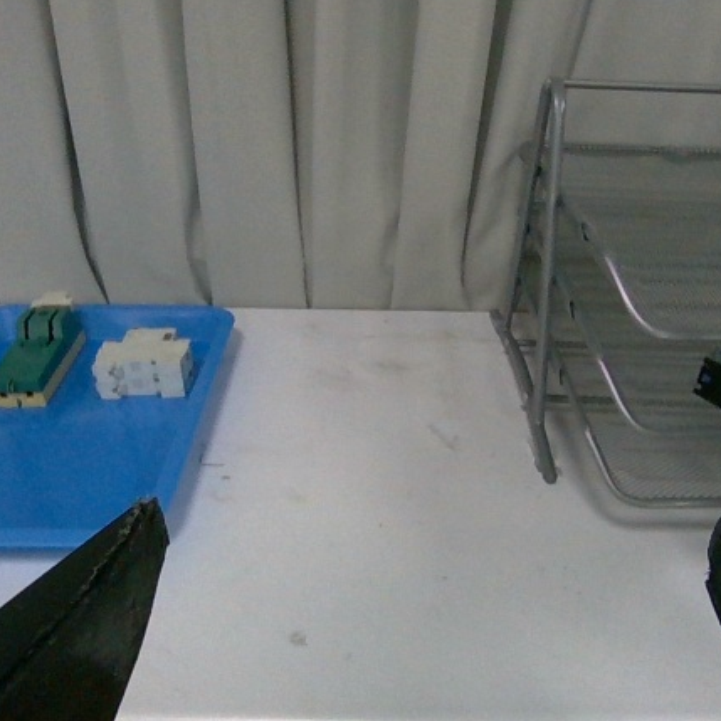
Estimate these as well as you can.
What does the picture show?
A white table in front of a pale curtain holds a blue tray with a green and a white electrical-looking part on the left and a tiered metal mesh rack on the right, with dark gripper fingers at the edges.
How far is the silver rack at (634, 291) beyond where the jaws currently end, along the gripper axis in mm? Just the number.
269
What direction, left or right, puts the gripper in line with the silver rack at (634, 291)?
right
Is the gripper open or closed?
It is open.
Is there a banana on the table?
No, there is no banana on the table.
